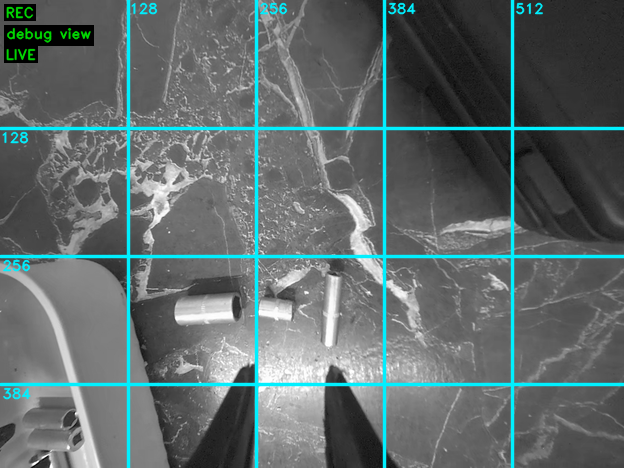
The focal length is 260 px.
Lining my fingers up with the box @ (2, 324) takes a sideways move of 10.4 inches left.
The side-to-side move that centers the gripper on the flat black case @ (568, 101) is 4.2 inches right.
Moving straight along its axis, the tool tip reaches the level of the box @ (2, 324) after 4.5 inches.
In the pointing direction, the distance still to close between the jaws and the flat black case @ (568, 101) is 1.9 inches.
